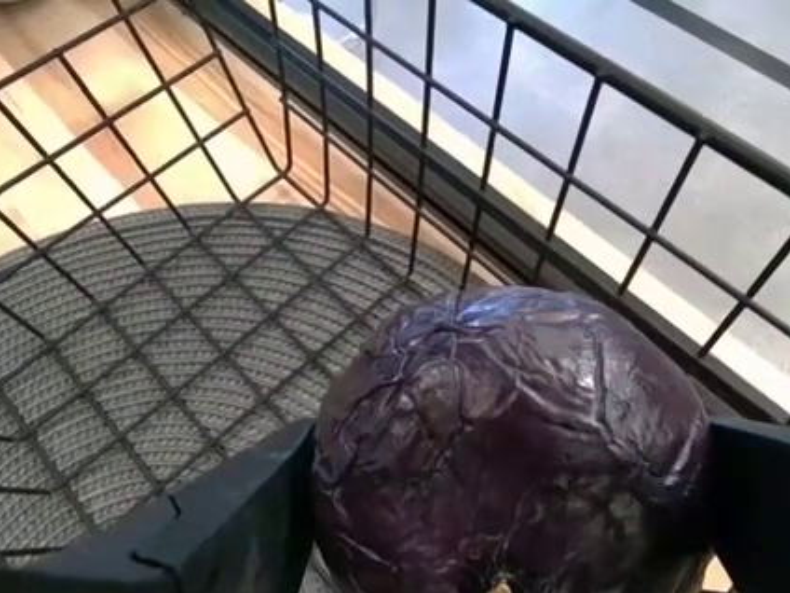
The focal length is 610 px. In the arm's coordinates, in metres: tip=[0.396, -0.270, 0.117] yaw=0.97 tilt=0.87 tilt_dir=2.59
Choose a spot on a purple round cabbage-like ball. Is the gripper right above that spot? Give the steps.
Purple round cabbage-like ball: at (513, 468)
Going straight down, the gripper lands at: (505, 440)
Error right in the picture ≈ 0.000 m
Error up in the picture ≈ -0.014 m
Picture right, in the arm's axes = (cos(yaw), sin(yaw)) = (cos(0.97), sin(0.97)) = (0.565, 0.825)
Picture up, in the arm's axes = (-sin(yaw), cos(yaw)) = (-0.825, 0.565)
Move = error right * picture right + error up * picture up = 0.000 * (0.565, 0.825) + (-0.014) * (-0.825, 0.565) = (0.012, -0.008) m
Goal = tip + move = (0.396, -0.270) + (0.012, -0.008) = (0.408, -0.278) m
Length of the move = sqrt(0.012^2 + (-0.008)^2) = 0.014 m
Lined up (within 0.02 m)? 0.014 < 0.02, so yes
